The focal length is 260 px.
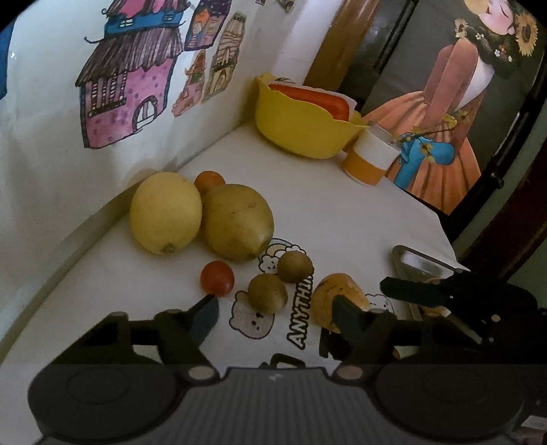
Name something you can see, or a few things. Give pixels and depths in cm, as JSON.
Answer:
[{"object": "small red tomato", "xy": [217, 277], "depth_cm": 16.8}]

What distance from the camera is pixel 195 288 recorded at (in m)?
0.173

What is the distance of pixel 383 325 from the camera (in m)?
0.086

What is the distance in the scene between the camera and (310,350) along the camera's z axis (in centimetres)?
17.3

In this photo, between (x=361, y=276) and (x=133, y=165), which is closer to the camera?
(x=133, y=165)

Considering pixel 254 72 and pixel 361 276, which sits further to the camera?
pixel 254 72

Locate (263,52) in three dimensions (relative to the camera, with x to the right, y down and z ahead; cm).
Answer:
(-2.1, -30.3, 33.4)

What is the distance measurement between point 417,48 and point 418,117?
24.2 centimetres

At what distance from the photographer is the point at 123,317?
0.086m

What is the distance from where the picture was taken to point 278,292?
17.3 centimetres

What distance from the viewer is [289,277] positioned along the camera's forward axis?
204 mm

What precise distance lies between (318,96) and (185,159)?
23.7 centimetres

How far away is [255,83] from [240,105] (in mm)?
56

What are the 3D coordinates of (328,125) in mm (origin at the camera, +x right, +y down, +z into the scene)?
(77, -164, 341)

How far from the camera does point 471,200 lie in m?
0.856

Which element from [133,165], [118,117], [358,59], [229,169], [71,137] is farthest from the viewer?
[358,59]

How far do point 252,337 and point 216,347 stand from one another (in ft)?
0.088

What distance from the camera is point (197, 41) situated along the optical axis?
0.137m
